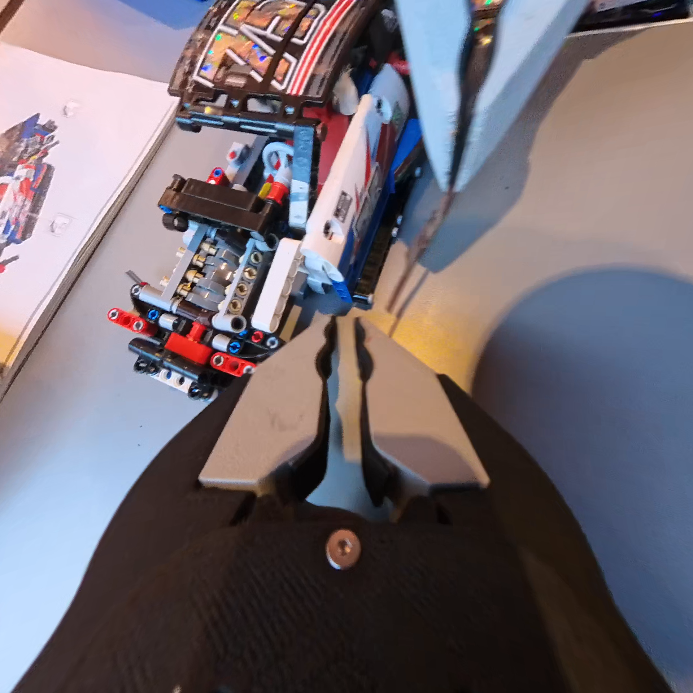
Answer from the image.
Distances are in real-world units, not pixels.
<question>How much is the distance from point (26, 34) to point (312, 400)?</question>
<answer>44.1cm</answer>
<question>How much is the distance from point (118, 332) to point (588, 495)?</question>
<answer>25.4cm</answer>
<question>How much is the distance from point (562, 479) to point (107, 255)?</question>
<answer>28.3cm</answer>
<question>In terms of distance from the camera, by what margin does point (562, 479) exceed point (312, 400)?</question>
<answer>4.0cm behind.</answer>
<question>What depth would a depth sensor at the camera report for point (461, 175)?</question>
<answer>Roughly 10.9cm from the viewpoint.</answer>
<question>How far does the camera sit from point (26, 34)?</question>
<answer>Point (26, 34) sits about 26.1cm away.</answer>
<question>depth check: point (588, 495) vs point (118, 332), which is farther</question>
<answer>Farther: point (118, 332)</answer>
<question>Give me the depth of point (107, 255).</question>
<answer>Point (107, 255) sits about 19.0cm away.</answer>
